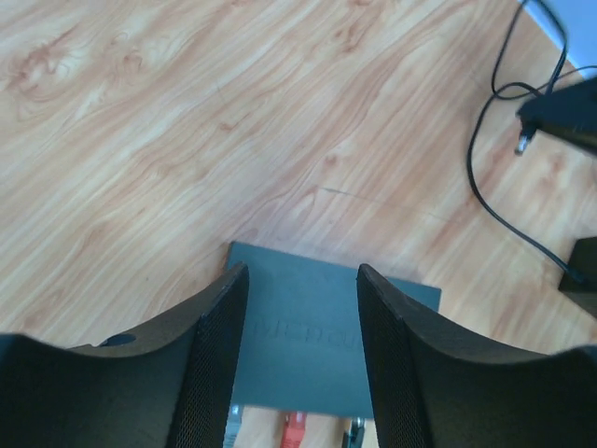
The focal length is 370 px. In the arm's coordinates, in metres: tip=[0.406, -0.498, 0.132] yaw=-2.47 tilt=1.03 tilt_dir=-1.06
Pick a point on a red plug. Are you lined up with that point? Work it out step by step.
Red plug: at (293, 434)
Spot straight below the gripper: (266, 278)
Gap right in the picture ≈ 0.022 m
Gap up in the picture ≈ -0.103 m
Picture right, in the arm's axes = (cos(yaw), sin(yaw)) = (cos(-2.47), sin(-2.47)) = (-0.783, -0.622)
Picture up, in the arm's axes = (-sin(yaw), cos(yaw)) = (0.622, -0.783)
Move = gap right × picture right + gap up × picture up = 0.022 × (-0.783, -0.622) + (-0.103) × (0.622, -0.783) = (-0.081, 0.067) m
New position = tip + move = (0.406, -0.498) + (-0.081, 0.067) = (0.325, -0.431) m
Distance to move = √((-0.081)² + 0.067²) = 0.105 m
Lined up (within 0.02 m)? 0.105 ≥ 0.02, so no
